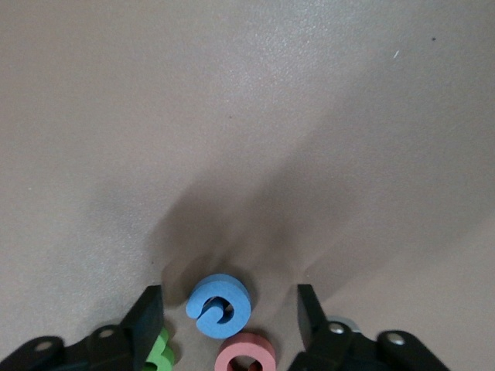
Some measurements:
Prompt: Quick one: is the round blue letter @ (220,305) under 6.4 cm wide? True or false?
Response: true

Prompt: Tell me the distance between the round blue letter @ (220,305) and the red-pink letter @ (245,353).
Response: 3.0 cm

